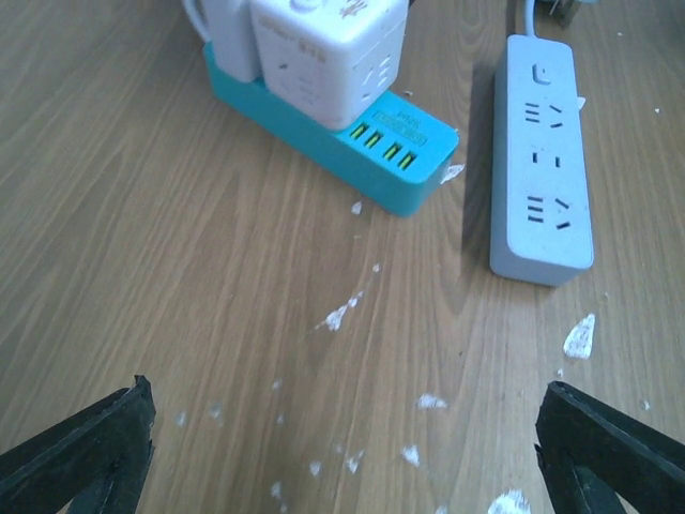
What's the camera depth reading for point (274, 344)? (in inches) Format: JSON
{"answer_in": 7.9}

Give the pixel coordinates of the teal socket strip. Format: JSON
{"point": [322, 150]}

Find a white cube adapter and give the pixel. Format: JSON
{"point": [322, 55]}

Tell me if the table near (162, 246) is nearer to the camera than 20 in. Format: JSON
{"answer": true}

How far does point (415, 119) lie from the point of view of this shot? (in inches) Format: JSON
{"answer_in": 9.0}

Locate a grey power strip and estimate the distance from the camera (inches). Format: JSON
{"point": [541, 182], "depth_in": 8.8}

